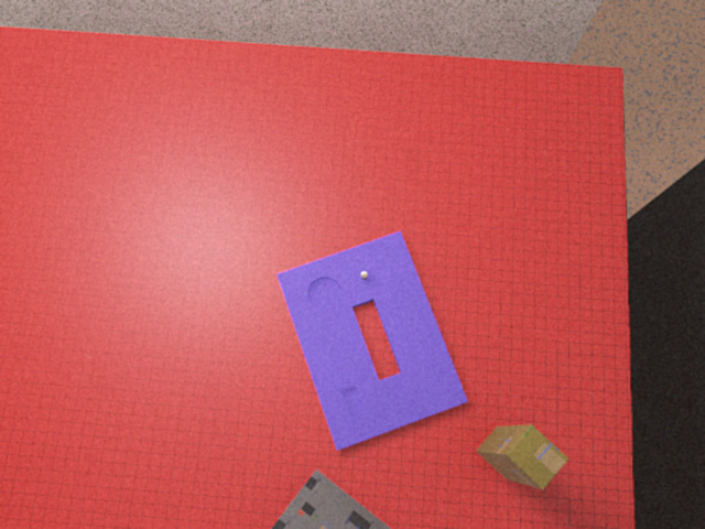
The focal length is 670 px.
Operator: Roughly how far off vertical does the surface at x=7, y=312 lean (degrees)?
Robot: 90
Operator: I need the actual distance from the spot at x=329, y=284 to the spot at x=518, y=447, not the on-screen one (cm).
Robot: 27.3
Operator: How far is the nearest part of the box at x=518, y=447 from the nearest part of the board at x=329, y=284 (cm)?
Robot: 4.0
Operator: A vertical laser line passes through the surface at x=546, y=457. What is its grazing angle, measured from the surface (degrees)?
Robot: 90
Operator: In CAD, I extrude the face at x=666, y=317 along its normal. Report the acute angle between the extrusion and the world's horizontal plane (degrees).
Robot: 0
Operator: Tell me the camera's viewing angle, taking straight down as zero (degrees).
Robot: 14
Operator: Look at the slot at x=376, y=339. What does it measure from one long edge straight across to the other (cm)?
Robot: 2.5
